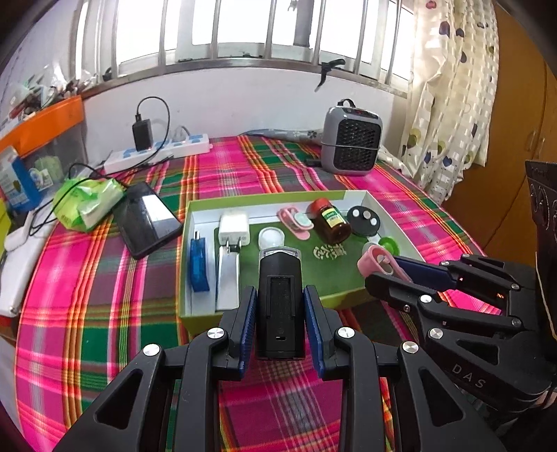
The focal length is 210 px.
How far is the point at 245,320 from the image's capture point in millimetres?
88

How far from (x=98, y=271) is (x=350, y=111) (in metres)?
0.438

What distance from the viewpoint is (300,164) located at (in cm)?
41.2

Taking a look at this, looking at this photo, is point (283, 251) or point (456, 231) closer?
point (283, 251)

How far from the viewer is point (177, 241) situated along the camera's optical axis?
23.1 cm

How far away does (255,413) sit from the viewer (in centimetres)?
11.6

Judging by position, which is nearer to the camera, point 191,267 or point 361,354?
point 361,354

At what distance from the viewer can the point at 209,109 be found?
46.9 cm

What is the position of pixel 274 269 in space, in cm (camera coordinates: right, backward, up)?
(-0.2, -11.9, -1.9)

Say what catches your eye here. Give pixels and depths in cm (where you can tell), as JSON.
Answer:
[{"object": "power strip", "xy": [157, 153], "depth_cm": 38.1}, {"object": "blue plug", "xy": [198, 264], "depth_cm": 18.3}, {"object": "green packet", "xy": [87, 205]}, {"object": "shallow green-rimmed box", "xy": [265, 196], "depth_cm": 25.3}, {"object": "black phone", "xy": [148, 219], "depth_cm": 24.3}]

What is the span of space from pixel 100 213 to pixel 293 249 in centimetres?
27.8

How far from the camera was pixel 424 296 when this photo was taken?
0.098 metres

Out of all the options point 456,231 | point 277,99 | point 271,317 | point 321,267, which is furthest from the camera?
point 277,99

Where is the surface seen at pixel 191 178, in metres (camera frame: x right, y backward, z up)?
(-0.145, -0.329, 0.098)

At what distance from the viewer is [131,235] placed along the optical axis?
0.722ft

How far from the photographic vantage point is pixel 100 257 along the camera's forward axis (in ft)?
0.655

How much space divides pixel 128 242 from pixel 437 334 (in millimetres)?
291

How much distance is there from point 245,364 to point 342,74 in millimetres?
689
